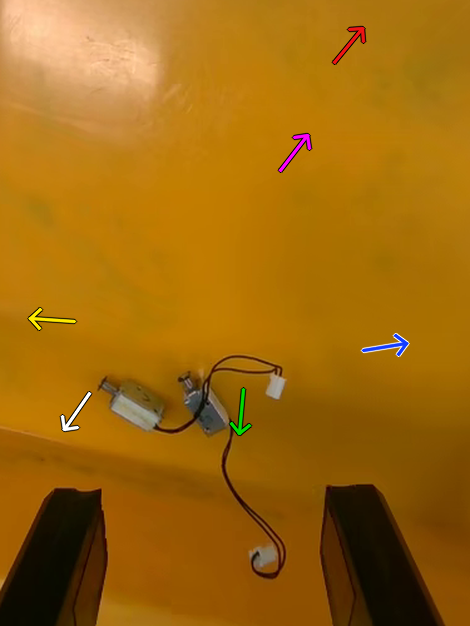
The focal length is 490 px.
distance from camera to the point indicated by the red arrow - 16.6 centimeters
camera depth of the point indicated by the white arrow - 21.8 centimeters
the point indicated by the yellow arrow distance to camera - 19.9 centimeters
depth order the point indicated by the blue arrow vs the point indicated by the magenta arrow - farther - The point indicated by the blue arrow
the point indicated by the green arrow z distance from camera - 22.2 centimeters
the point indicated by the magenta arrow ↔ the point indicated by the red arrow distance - 4.1 centimeters
